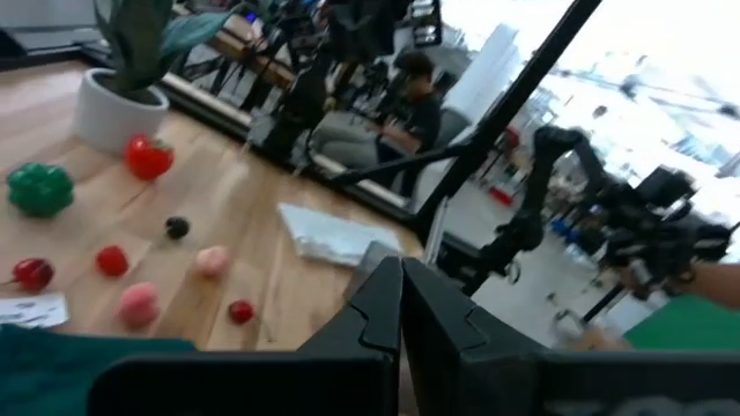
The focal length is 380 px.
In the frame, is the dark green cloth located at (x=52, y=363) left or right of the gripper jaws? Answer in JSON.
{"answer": "left"}
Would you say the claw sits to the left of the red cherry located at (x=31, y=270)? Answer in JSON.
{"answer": false}
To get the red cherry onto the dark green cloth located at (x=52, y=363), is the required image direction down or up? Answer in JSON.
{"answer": "down"}
